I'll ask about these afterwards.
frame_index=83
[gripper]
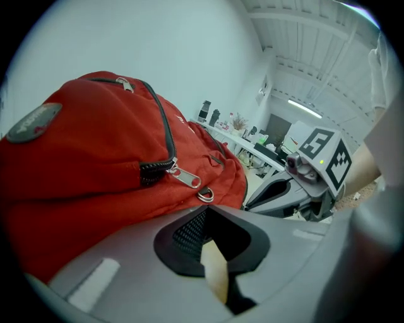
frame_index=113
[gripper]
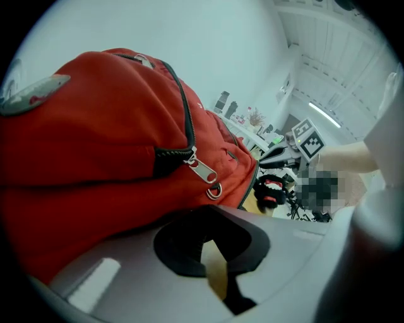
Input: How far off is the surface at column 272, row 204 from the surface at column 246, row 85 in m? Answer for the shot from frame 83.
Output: About 2.04 metres.
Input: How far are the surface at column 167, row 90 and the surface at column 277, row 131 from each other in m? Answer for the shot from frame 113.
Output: About 3.36 metres.
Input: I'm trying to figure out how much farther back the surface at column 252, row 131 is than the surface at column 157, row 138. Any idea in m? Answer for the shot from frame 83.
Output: About 2.15 metres.
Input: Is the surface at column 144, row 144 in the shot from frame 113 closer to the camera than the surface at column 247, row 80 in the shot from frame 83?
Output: Yes.
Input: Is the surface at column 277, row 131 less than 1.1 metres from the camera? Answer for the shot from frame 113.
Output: No.
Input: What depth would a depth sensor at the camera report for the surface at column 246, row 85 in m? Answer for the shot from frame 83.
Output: About 1.39 metres.
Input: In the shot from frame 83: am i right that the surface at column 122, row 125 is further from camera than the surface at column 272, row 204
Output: No.
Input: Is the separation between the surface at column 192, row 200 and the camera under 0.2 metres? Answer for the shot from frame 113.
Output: Yes.
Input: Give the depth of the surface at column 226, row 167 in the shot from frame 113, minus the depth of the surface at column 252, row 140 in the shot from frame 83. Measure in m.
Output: -1.65 metres.
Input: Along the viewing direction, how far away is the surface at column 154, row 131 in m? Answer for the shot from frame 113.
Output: About 0.07 metres.
